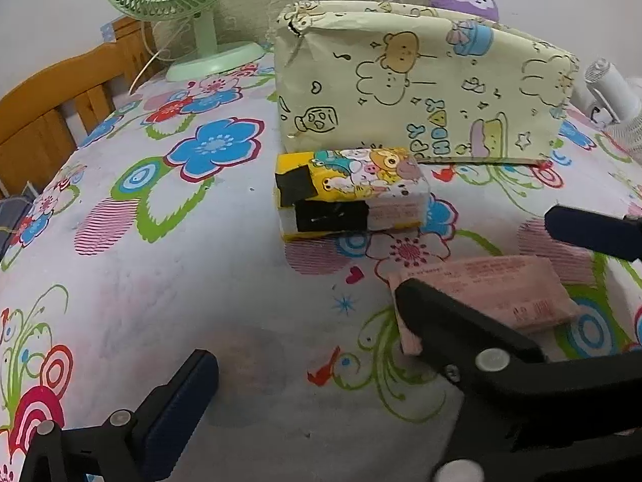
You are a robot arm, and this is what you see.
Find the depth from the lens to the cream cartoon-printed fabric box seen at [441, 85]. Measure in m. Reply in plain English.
Seen from the camera, the cream cartoon-printed fabric box seen at [441, 85] lies at a depth of 0.147 meters.
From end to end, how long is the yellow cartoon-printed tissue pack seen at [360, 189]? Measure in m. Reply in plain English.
The longest visible dimension of the yellow cartoon-printed tissue pack seen at [360, 189] is 0.072 meters.
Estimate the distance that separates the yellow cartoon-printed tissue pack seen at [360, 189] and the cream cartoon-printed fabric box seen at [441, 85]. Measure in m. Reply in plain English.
The 3D distance between the yellow cartoon-printed tissue pack seen at [360, 189] and the cream cartoon-printed fabric box seen at [441, 85] comes to 0.082 meters.
